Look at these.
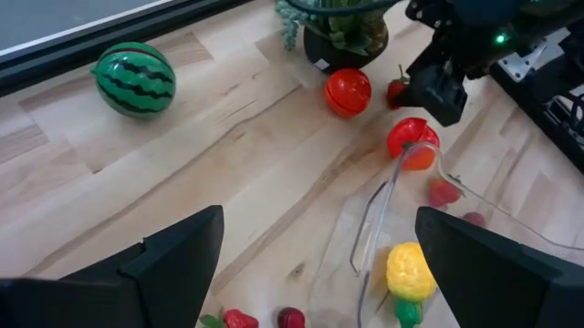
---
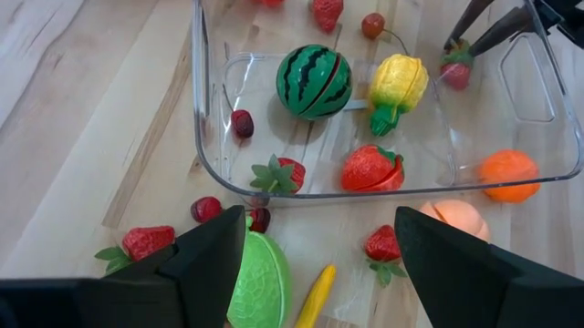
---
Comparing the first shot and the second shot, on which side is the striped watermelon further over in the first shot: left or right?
left
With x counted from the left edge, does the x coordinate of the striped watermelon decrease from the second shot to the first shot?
yes
